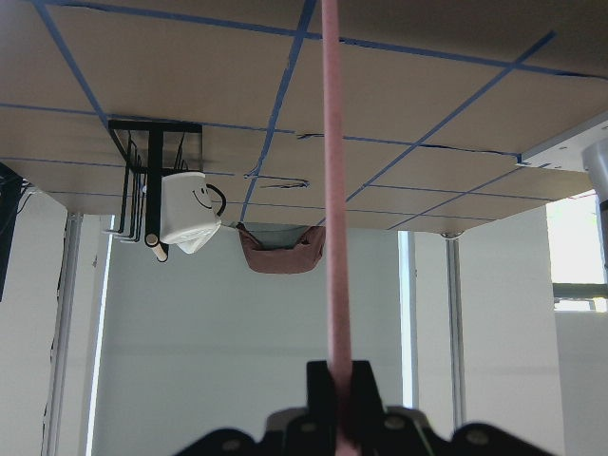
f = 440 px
Answer this for the image: the spot at (154, 127) closer to the camera than the spot at (556, 388)? Answer yes or no. Answer: yes
Answer this for the image: the spot at (85, 199) closer to the camera than the spot at (148, 360)? Answer yes or no. Answer: yes
Answer this for the image: the spot at (300, 216) closer to the camera than the spot at (477, 167)? Answer yes or no. Answer: no
Measure the straight-line distance from the spot at (148, 360) to the spot at (477, 167). [metres] Answer: 2.10 m
In this picture, how far from the camera is the spot at (542, 439) (metres)? Answer: 2.53 m
